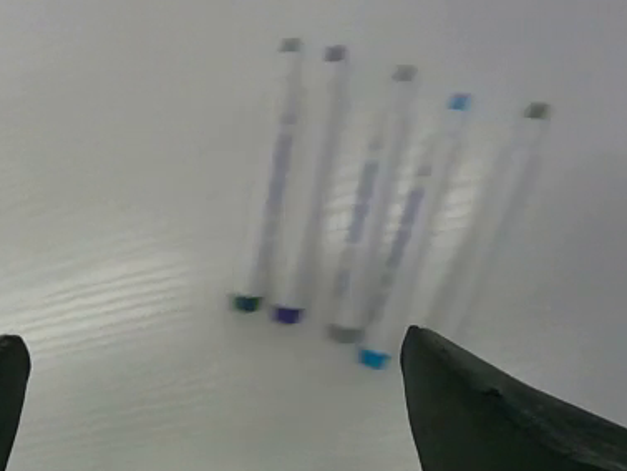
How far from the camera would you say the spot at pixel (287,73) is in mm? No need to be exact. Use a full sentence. The image puts the spot at pixel (287,73) at a depth of 266 mm.
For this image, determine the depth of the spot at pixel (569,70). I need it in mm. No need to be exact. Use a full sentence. Seen from the camera, the spot at pixel (569,70) lies at a depth of 266 mm.
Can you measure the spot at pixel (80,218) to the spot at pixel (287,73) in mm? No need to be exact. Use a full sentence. The Euclidean distance from the spot at pixel (80,218) to the spot at pixel (287,73) measures 104 mm.
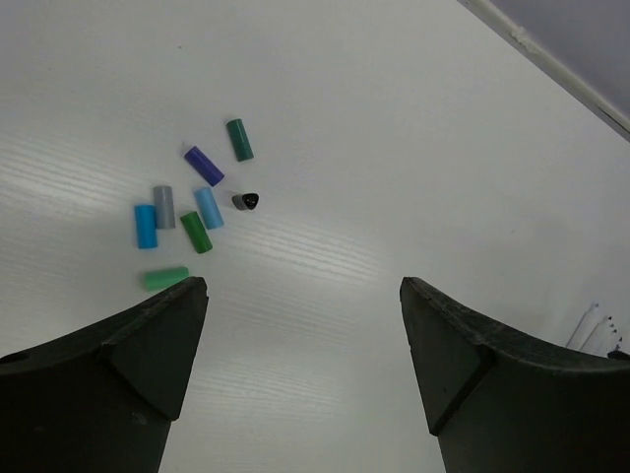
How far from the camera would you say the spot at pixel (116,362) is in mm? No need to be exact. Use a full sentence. The image puts the spot at pixel (116,362) at a depth of 86 mm.
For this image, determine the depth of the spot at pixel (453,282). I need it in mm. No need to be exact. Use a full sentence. Seen from the camera, the spot at pixel (453,282) lies at a depth of 401 mm.
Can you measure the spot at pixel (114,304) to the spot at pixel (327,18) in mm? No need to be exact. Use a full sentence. The Euclidean distance from the spot at pixel (114,304) to the spot at pixel (327,18) measures 280 mm.
